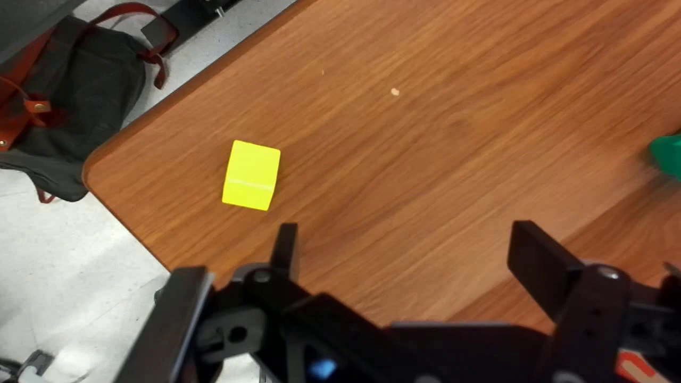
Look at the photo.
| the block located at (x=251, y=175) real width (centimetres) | 3.1 |
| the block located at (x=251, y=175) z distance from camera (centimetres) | 24.2 |
